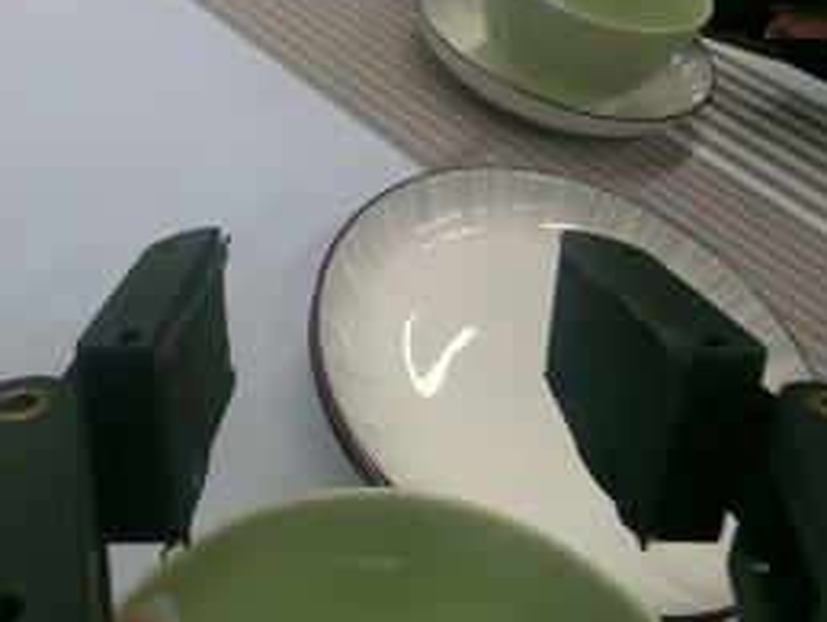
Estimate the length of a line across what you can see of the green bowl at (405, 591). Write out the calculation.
Real size ≈ 8.9 cm
Opposite edges: (139, 583), (617, 583)
Size in pixels = 617 - 139 = 478 px
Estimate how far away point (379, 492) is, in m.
0.14
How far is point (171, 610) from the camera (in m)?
0.12
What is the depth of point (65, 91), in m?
0.34
